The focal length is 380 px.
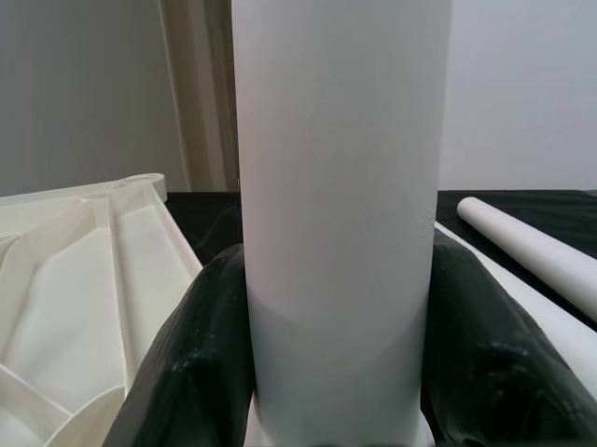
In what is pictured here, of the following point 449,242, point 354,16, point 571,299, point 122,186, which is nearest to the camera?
point 354,16

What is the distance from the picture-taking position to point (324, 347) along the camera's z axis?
63 millimetres

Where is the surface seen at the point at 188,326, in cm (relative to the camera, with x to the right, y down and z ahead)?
(-1.8, 1.8, 6.1)

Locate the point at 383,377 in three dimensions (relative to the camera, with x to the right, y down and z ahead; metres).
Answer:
(0.015, 0.028, 0.066)

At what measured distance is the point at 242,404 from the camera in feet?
0.213

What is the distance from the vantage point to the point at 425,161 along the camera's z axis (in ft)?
0.200

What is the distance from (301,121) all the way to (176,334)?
0.039m

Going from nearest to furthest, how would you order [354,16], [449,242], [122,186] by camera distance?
[354,16] → [449,242] → [122,186]

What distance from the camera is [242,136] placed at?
0.208 ft

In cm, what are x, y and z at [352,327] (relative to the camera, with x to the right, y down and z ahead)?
(0.8, 1.8, 6.2)

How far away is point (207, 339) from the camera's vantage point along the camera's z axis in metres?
0.059

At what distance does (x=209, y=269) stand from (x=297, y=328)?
0.022m

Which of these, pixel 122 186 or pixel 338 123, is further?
pixel 122 186

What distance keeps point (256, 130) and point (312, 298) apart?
0.029m

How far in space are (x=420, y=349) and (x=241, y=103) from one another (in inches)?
2.13

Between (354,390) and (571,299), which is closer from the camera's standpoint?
(354,390)

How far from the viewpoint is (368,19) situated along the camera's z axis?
0.052 meters

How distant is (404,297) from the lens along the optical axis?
0.206ft

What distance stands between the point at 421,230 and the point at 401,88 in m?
0.023

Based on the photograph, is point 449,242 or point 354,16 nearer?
point 354,16

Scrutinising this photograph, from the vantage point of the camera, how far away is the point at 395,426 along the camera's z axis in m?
0.072

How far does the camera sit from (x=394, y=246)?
0.060m
